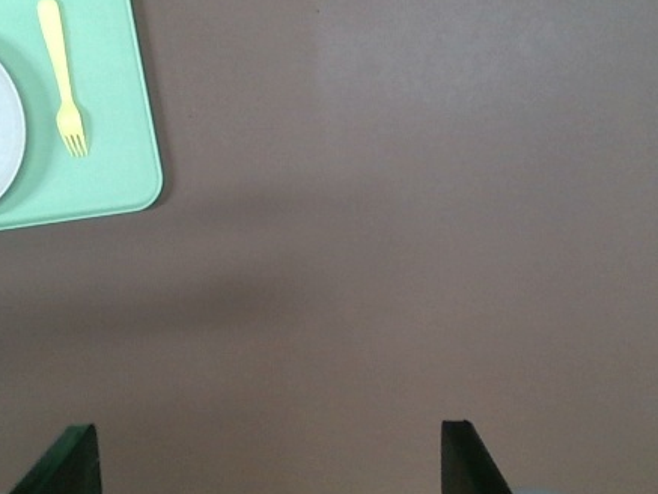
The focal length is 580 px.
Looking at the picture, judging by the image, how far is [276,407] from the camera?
0.648 metres

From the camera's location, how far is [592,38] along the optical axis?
0.547 metres

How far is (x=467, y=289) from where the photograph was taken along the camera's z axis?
609 mm

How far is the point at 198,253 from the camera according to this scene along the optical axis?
2.006 ft

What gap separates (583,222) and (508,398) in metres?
0.202

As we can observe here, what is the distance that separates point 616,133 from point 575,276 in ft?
0.481

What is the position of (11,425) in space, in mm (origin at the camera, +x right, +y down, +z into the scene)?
(-367, 206, 667)

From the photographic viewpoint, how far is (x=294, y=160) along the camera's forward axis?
585mm

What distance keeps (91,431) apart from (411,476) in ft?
1.856

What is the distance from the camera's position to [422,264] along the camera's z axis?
60.4 cm

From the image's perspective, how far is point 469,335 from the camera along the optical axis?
62.0 cm

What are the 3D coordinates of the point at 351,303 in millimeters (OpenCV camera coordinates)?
(23, 59, 617)

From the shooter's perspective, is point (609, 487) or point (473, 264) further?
point (609, 487)

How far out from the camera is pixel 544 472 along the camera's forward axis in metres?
0.652

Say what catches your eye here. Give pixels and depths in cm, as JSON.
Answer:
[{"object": "light-green tray", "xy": [119, 142], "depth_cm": 58.4}, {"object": "fork", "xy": [63, 74], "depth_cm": 56.7}, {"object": "brown counter", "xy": [456, 157], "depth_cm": 57.8}]

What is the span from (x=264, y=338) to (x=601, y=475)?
1.298ft

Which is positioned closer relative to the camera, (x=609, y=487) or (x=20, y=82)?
(x=20, y=82)
